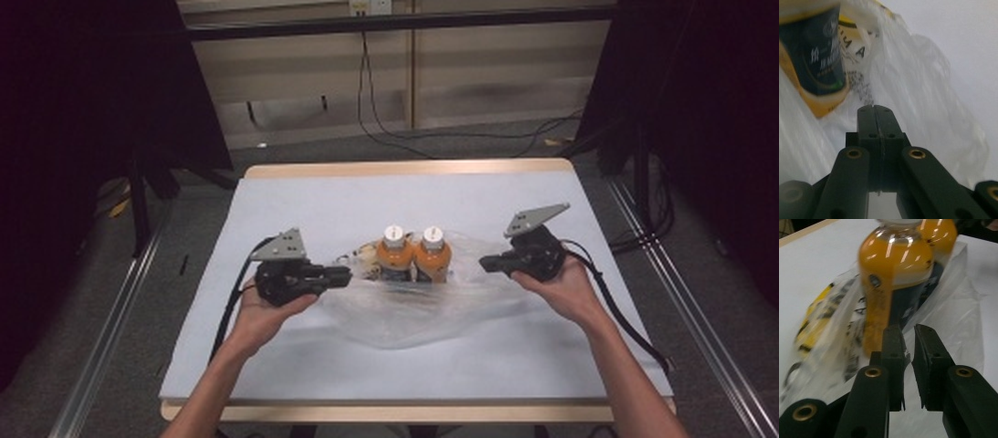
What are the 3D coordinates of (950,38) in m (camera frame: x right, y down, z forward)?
(0.076, -0.089, 0.264)

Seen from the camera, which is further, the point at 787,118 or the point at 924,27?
the point at 924,27

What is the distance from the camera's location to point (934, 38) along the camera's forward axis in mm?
260

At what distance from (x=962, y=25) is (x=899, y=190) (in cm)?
26.1

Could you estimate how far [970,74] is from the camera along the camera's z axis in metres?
0.238

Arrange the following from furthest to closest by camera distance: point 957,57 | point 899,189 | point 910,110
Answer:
1. point 957,57
2. point 910,110
3. point 899,189

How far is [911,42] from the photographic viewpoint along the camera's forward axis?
23.7 cm

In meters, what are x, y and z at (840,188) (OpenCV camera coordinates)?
(-0.013, 0.022, 0.053)

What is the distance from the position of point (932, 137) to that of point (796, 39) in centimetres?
13.5

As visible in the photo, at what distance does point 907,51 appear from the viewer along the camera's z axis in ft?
0.727

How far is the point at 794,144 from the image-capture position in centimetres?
16.0

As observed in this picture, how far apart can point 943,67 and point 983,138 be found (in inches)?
3.37

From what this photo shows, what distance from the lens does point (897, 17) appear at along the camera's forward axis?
0.885 feet

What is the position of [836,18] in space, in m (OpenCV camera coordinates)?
(-0.029, -0.051, 0.109)

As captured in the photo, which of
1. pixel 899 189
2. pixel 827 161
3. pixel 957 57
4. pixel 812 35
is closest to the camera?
pixel 899 189

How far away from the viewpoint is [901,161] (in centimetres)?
7.1

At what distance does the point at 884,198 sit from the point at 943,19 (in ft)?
0.783

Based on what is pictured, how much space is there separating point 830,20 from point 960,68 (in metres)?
0.175

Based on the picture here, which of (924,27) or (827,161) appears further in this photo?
(924,27)

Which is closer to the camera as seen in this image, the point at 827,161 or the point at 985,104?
the point at 827,161

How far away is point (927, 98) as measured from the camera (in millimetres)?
198

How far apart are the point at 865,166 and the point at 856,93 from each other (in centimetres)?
13.0

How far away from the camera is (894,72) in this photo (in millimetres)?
201
